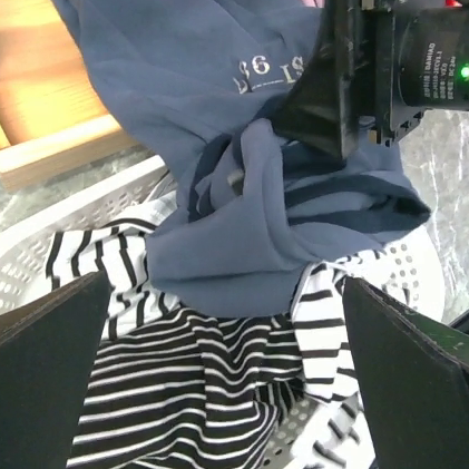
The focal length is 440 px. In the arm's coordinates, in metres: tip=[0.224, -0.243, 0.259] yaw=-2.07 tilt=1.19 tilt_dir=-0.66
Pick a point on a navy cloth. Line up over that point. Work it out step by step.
Navy cloth: at (195, 47)
Going straight down, the gripper lands at: (142, 320)
Offset right in the picture ≈ 0.024 m
Offset up in the picture ≈ 0.221 m
Picture right, in the arm's axes = (cos(yaw), sin(yaw)) = (cos(-2.07), sin(-2.07)) = (-0.479, -0.878)
Picture up, in the arm's axes = (-sin(yaw), cos(yaw)) = (0.878, -0.479)
Move = offset right * picture right + offset up * picture up = 0.024 * (-0.479, -0.878) + 0.221 * (0.878, -0.479) = (0.183, -0.127) m
New position = tip + move = (0.224, -0.243) + (0.183, -0.127) = (0.407, -0.370) m
Length of the move = sqrt(0.183^2 + (-0.127)^2) = 0.223 m
Lined up before the move (within 0.02 m)? 0.223 >= 0.02, so no
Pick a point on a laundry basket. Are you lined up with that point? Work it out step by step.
Laundry basket: at (5, 270)
Going straight down, the gripper lands at: (142, 320)
Offset right in the picture ≈ -0.089 m
Offset up in the picture ≈ 0.028 m
Picture right, in the arm's axes = (cos(yaw), sin(yaw)) = (cos(-2.07), sin(-2.07)) = (-0.479, -0.878)
Picture up, in the arm's axes = (-sin(yaw), cos(yaw)) = (0.878, -0.479)
Move = offset right * picture right + offset up * picture up = -0.089 * (-0.479, -0.878) + 0.028 * (0.878, -0.479) = (0.067, 0.065) m
New position = tip + move = (0.224, -0.243) + (0.067, 0.065) = (0.291, -0.178) m
Length of the move = sqrt(0.067^2 + 0.065^2) = 0.093 m
Lined up (within 0.02 m)? 0.093 >= 0.02, so no
